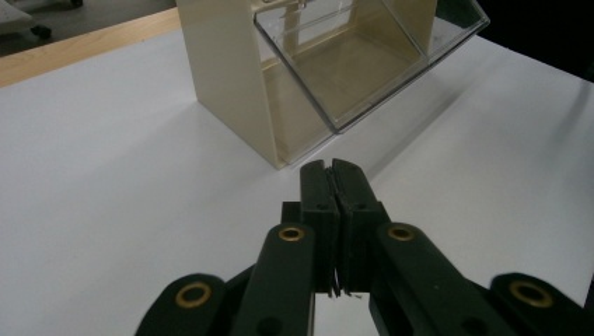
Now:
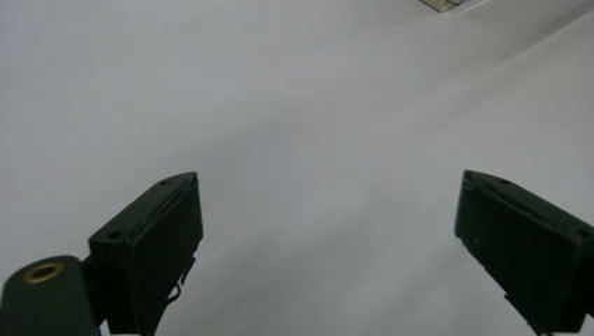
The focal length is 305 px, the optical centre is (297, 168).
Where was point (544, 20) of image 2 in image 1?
[362, 169]
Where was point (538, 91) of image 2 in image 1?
hidden
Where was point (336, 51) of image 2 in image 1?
[181, 227]
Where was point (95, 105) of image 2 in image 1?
out of view
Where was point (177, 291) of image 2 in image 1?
out of view
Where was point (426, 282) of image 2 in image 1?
out of view
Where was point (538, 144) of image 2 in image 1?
[339, 315]
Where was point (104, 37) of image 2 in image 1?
out of view
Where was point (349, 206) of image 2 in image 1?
out of view
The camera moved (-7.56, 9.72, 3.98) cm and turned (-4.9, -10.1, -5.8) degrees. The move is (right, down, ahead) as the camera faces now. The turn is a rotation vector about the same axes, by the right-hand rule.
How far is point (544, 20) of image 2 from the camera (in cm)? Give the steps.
In image 1: (362, 169)
Lens distortion: small
With the camera's turn undone = (362, 169) rotated by (4.9, 10.1, 5.8) degrees = (422, 152)
Parallax in y = 152 - 20 = 132 px
Pixels from centre = 152 - 168 = -16 px
Depth = (focal length * move down - pixels from centre * move ahead) / parallax = (305 * 9.72 - (-16) * 3.98) / 132 = (2964.6 - (-63.68)) / 132 = 3028.28 / 132 = 22.9 cm
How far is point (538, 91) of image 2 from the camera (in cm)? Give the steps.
In image 1: hidden, so can't triangulate
Depth by eye: about 18.5 cm
